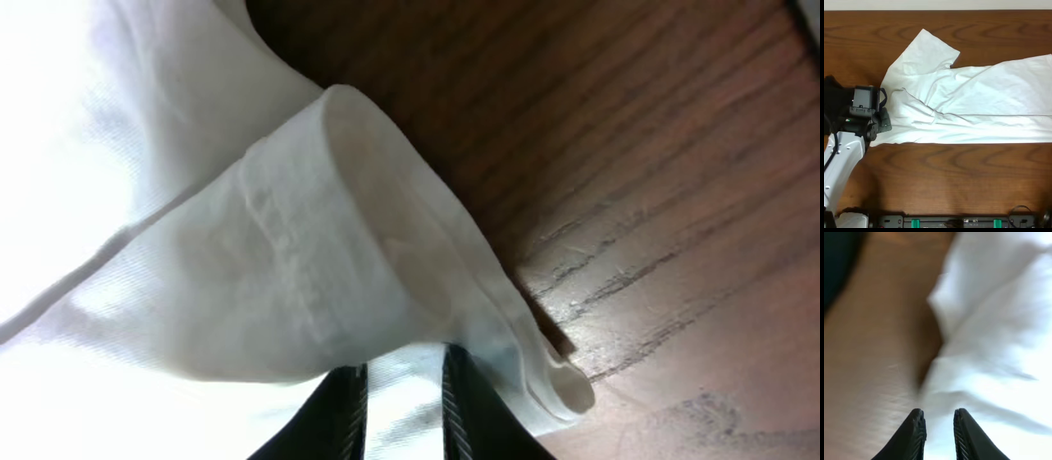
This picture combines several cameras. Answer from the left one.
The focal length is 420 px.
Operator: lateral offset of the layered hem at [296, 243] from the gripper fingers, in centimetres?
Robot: Left by 2.2 cm
